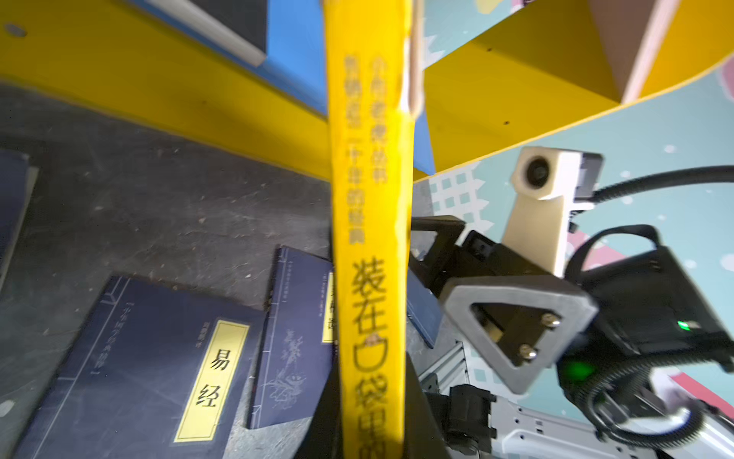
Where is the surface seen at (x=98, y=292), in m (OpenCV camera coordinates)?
(-0.219, 0.053, 0.204)

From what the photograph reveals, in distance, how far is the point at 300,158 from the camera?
390 millimetres

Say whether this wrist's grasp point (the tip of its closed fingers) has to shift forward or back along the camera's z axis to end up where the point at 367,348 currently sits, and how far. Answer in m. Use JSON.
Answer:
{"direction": "back", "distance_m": 0.044}

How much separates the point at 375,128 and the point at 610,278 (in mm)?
254

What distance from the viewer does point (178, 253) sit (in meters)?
0.252

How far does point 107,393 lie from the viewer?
0.191 m

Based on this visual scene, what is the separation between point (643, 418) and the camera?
0.738ft

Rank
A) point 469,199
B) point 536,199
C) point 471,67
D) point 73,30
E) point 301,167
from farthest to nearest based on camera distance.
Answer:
point 469,199 → point 471,67 → point 301,167 → point 73,30 → point 536,199

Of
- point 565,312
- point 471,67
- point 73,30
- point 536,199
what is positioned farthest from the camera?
point 471,67

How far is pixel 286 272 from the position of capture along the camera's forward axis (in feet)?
1.088

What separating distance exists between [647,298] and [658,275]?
0.73 inches

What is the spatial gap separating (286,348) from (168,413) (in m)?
0.116

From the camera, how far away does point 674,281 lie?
17.6cm

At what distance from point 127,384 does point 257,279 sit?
13.2 cm

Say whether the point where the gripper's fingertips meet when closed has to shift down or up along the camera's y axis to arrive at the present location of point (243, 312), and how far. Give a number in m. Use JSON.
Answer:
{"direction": "down", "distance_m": 0.037}

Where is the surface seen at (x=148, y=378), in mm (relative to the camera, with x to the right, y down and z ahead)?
(-182, 119, 208)

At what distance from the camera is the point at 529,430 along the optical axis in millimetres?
392

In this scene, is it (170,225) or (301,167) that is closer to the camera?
(170,225)

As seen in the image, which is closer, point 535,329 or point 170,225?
point 535,329

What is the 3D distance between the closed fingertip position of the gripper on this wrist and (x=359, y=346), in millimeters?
52

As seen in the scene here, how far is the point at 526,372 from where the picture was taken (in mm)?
141

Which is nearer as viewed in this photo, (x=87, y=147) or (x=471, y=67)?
(x=87, y=147)

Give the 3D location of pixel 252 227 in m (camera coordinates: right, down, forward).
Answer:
(-0.148, 0.007, 0.318)

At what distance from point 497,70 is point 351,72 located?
479 mm

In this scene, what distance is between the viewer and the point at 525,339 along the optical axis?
144 mm

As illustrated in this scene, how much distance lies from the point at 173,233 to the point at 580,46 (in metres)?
0.548

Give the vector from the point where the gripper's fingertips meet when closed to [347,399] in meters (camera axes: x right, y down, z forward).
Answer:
(-0.004, -0.017, -0.042)
